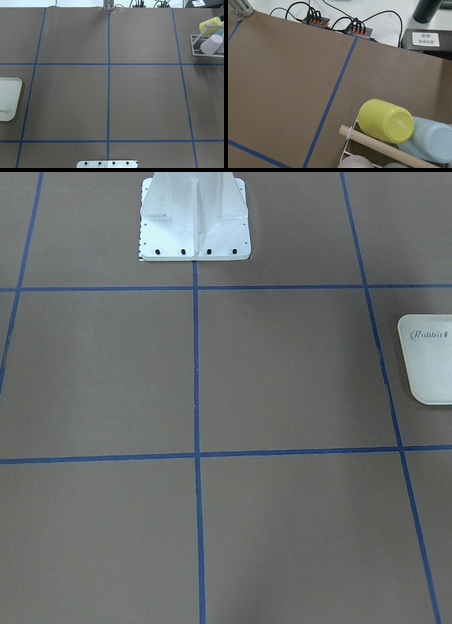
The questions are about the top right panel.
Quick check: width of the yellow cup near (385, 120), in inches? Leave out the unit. 2.4
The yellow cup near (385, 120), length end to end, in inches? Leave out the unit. 4.0
